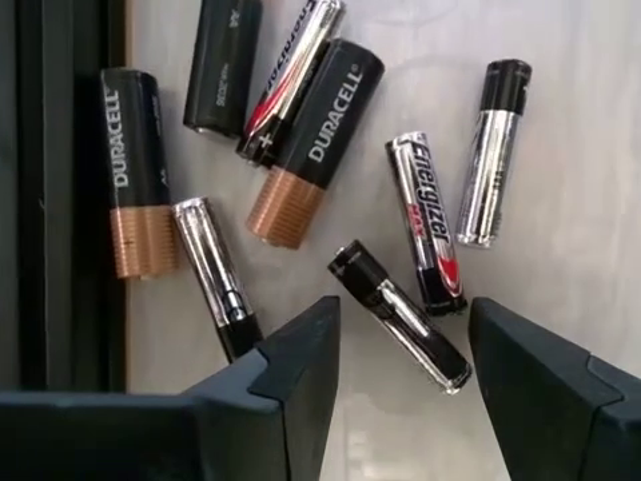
**How far into the scene is the black frame rail at pixel (52, 187), counting from the camera? Give it in m.**
0.105m

**The point at (605, 23): more than 0.2m from the lens or not?**
no

**Next, the distance between the point at (230, 46) and the point at (174, 287). Give it in m.**
0.060m

**depth of the point at (258, 211)
Give it in m.**
0.101m

**Distance of the point at (464, 62) from the lens? Give it in m.**
0.102m

**The point at (230, 46) — depth? Give it in m.**
0.099m

